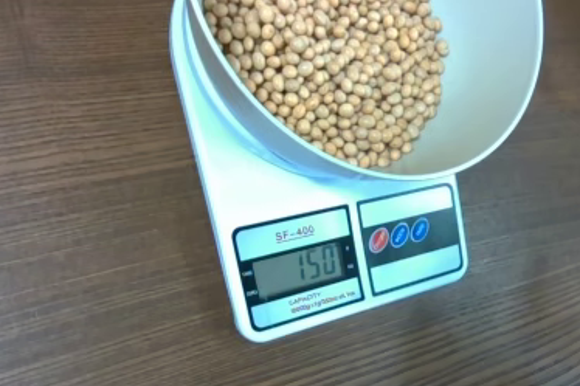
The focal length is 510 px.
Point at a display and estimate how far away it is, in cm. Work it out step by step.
Position in the image: (292, 272)
Edge pixels: (257, 281), (340, 257)
Size in pixels = sqrt((340 - 257)^2 + (281 - 257)^2) = 86 px
Real size: about 4.8 cm
Distance from the camera = focal length * real size / size in pixels = 510 * 4.8 / 86 = 28.5 cm
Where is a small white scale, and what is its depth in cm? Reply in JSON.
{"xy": [337, 244], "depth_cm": 27.9}
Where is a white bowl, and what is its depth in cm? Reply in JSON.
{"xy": [492, 17], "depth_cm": 25.6}
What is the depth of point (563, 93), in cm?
38.3
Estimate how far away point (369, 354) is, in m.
0.31
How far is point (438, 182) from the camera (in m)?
0.31
